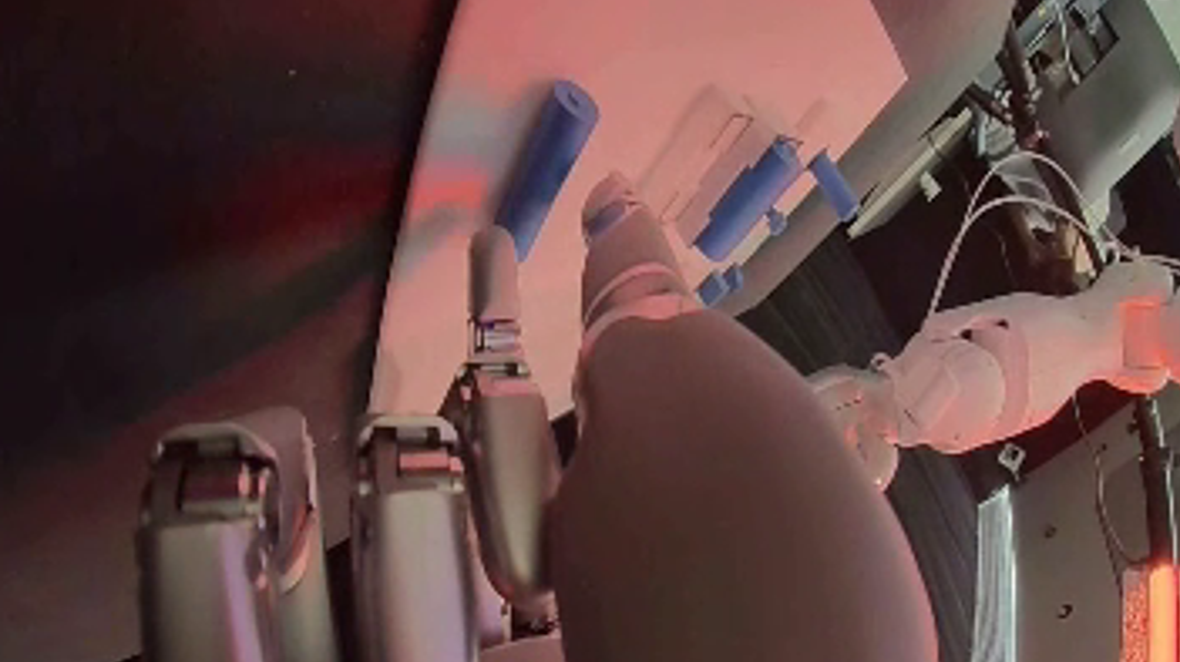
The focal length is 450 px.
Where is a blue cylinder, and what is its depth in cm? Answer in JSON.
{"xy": [778, 169], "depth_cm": 18.4}
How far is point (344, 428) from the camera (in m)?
0.196
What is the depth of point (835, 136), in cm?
27.4
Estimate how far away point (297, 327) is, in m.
0.127
